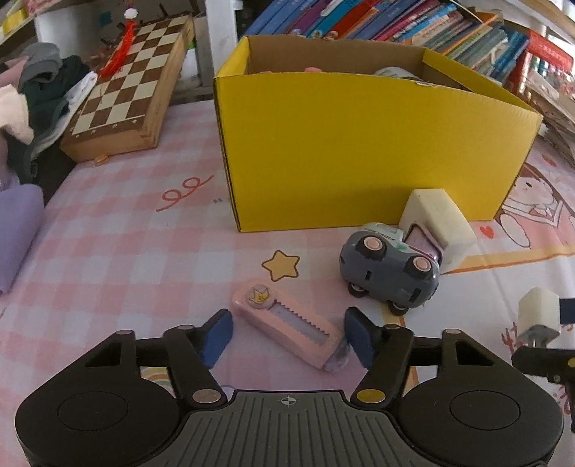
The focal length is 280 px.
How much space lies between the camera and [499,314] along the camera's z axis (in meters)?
0.155

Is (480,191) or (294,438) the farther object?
(480,191)

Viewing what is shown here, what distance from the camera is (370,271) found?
0.508 ft

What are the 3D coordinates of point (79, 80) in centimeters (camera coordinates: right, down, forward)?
(-37.1, -27.9, 34.0)

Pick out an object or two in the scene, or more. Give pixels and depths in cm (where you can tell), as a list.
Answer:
- wooden chessboard (127, 99): 28.8 cm
- grey toy car (388, 272): 14.8 cm
- open yellow box (364, 148): 16.1 cm
- charger (538, 310)
- cream block (439, 223): 16.2 cm
- pink utility knife (289, 325): 14.5 cm

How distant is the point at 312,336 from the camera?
14.0 centimetres

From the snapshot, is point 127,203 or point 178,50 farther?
point 178,50

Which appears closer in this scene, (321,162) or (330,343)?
(330,343)

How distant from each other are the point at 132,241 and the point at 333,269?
16.3cm

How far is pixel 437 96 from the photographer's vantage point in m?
0.133

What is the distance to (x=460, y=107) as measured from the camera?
0.450 feet

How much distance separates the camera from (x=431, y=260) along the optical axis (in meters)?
0.142

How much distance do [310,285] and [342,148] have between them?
8.9 cm

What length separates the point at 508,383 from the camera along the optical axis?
0.163 ft

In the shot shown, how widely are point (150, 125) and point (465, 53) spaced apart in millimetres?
595

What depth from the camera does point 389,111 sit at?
142mm

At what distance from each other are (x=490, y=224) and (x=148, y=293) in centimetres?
29.9

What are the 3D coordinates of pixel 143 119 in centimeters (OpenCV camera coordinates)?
(-16.7, -13.4, 27.5)
